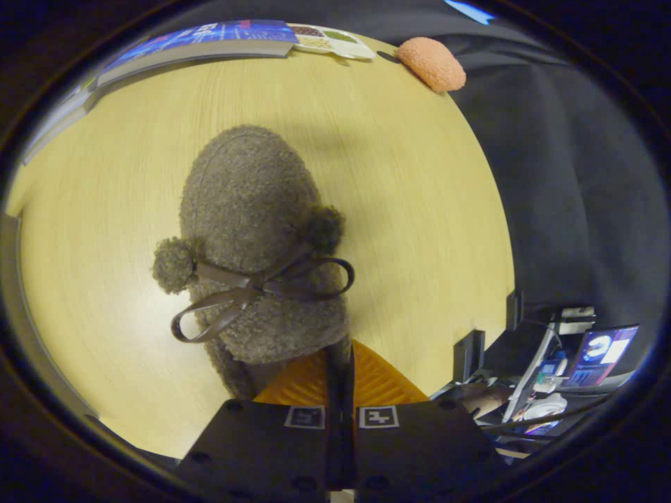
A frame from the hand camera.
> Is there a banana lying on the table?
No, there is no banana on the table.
> The point at 437,348 is how far from the point at 346,214? (Unit: centimeters) Just the number.
20.2
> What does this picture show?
A fisheye view from a gripper shows a fuzzy brown slipper-like item with a bow and pom-poms above a light wooden table, with dark fabric to the right.
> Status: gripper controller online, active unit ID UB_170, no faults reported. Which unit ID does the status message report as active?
UB_170
